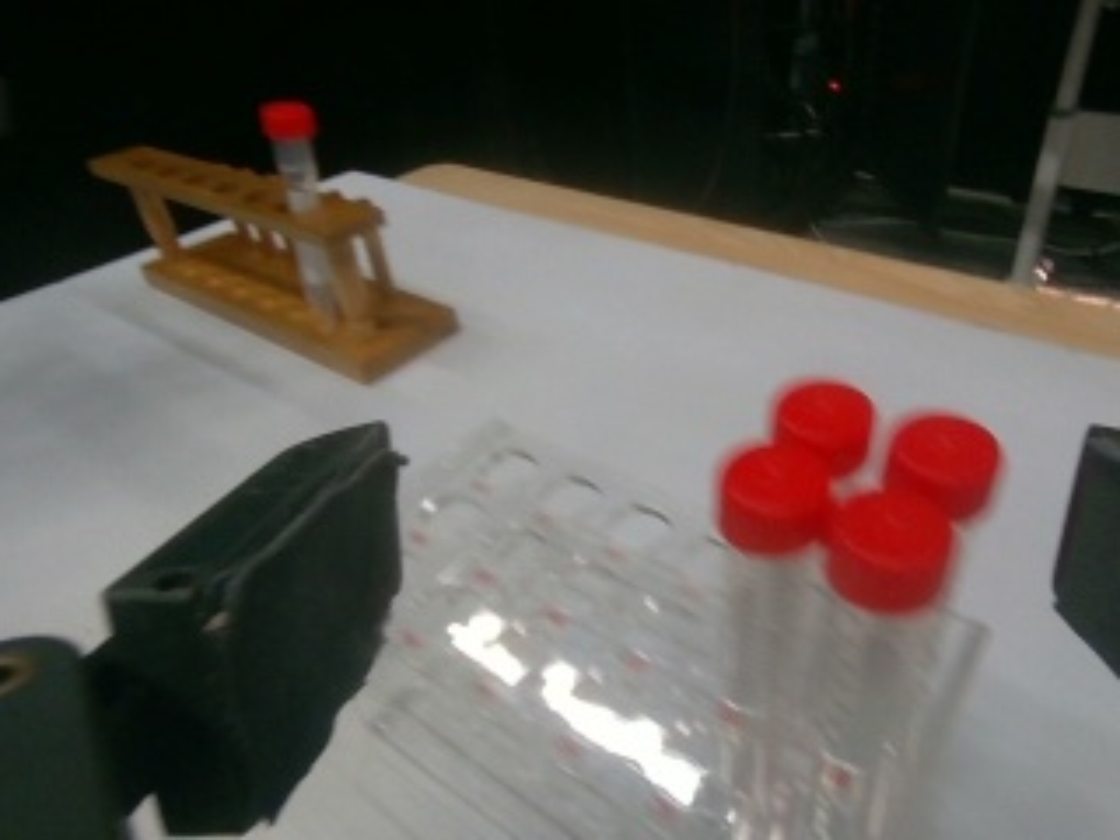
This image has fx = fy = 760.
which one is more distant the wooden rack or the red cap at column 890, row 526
wooden rack
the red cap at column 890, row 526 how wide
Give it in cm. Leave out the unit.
1.8
